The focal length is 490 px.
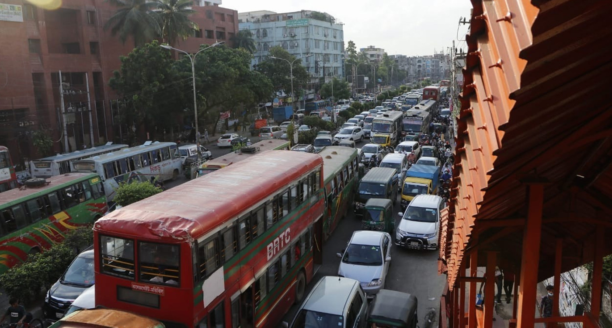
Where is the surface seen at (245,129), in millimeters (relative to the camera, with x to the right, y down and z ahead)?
(-6836, -3952, 55656)

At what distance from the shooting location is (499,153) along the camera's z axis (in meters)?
2.37

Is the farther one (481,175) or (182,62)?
(182,62)

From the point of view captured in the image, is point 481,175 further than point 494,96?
Yes

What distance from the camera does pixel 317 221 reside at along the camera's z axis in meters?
14.4

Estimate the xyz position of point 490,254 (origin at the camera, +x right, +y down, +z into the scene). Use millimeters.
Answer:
(2475, 1216, 6559)

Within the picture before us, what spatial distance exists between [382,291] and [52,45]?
37354 millimetres

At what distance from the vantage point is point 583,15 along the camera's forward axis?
1620mm

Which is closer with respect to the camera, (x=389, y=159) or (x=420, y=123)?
(x=389, y=159)

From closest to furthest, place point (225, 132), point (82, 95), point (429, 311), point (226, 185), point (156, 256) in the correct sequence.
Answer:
point (156, 256) < point (226, 185) < point (429, 311) < point (82, 95) < point (225, 132)

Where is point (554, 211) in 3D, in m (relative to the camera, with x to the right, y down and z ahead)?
(2.68, 0.51, 5.29)

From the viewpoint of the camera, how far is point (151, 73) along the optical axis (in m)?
35.2

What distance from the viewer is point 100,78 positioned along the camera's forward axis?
39.4m

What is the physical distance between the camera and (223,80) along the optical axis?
3956 cm

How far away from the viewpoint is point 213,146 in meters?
42.6

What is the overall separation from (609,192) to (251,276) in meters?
6.63

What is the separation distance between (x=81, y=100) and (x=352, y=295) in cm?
3373

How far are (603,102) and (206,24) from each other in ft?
194

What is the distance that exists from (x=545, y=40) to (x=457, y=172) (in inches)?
113

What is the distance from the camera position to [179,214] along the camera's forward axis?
7.80m

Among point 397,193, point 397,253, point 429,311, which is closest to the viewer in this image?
point 429,311

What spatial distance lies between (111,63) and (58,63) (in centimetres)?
613

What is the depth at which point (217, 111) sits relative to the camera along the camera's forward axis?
42.1m
